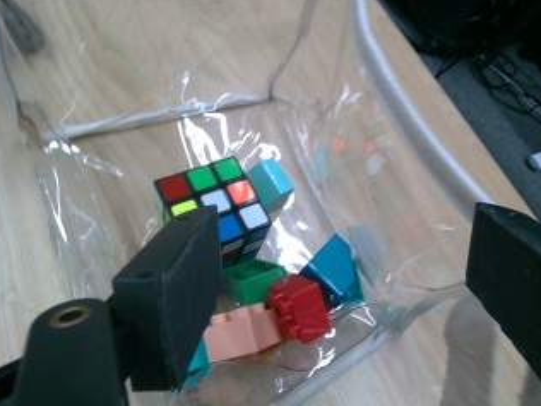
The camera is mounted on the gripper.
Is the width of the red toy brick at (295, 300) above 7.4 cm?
no
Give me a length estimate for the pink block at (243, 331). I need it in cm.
roughly 3.9 cm
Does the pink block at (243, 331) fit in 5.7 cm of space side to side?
yes
